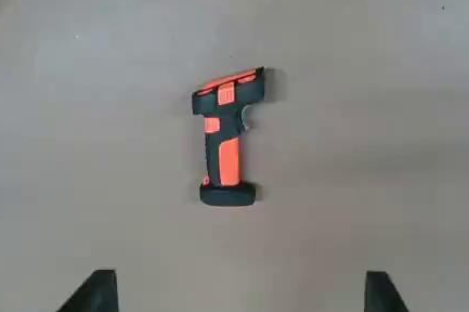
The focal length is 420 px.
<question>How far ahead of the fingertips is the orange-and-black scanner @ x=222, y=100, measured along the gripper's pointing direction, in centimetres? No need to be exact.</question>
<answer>40 cm</answer>
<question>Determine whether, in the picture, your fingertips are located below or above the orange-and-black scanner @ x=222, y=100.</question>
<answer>below</answer>
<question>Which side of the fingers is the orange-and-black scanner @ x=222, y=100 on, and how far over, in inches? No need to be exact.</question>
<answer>2 in to the left</answer>
